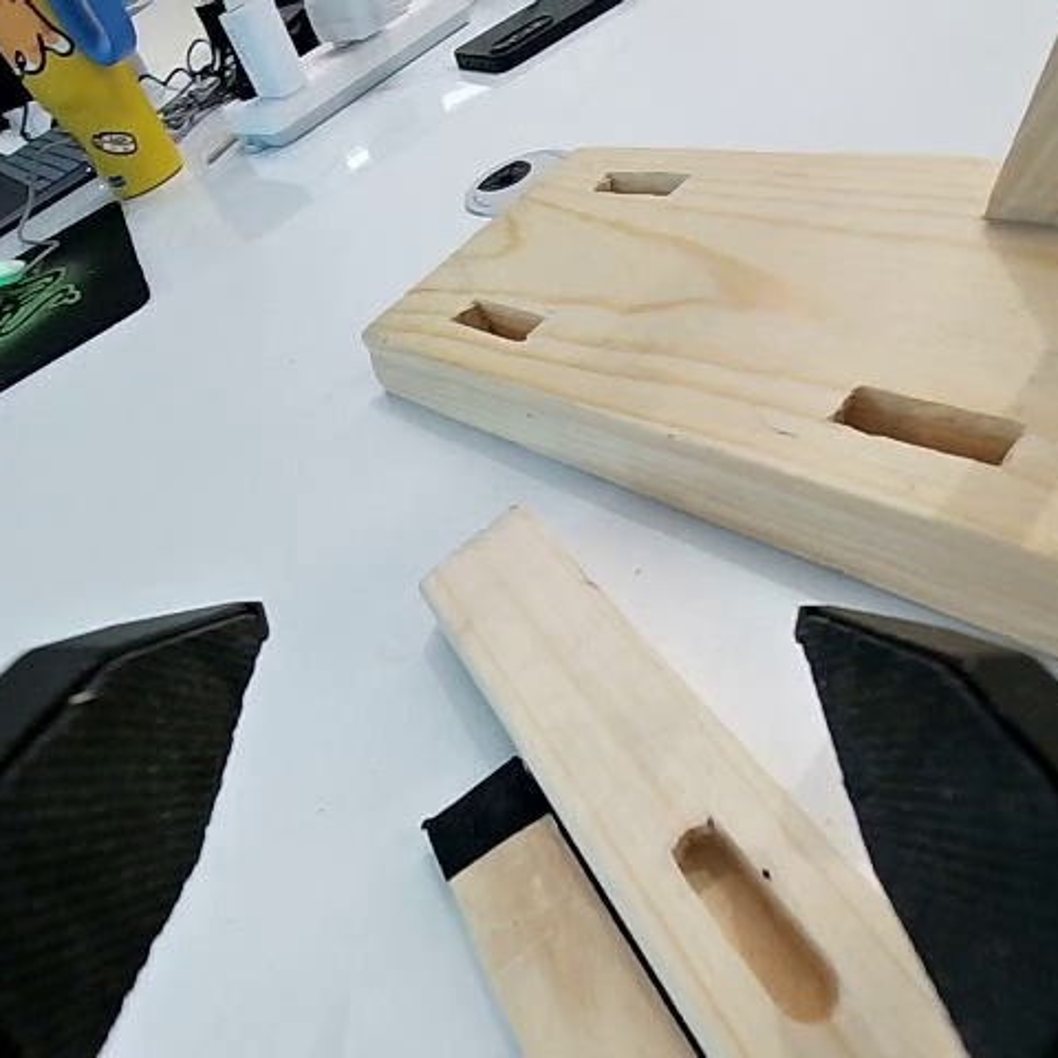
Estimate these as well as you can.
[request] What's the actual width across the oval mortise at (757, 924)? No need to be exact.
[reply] approximately 10 mm
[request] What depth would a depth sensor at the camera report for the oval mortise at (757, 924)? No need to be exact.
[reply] approximately 110 mm
